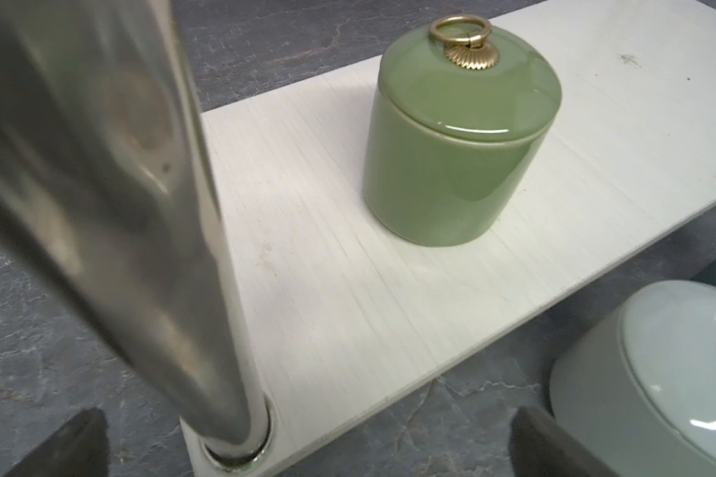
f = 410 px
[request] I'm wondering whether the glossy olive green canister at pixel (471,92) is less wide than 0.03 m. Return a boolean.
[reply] False
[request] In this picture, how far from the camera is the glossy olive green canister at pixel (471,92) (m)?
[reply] 0.159
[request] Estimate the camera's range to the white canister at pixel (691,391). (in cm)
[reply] 15.1
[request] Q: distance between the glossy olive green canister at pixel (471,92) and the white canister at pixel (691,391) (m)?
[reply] 0.130
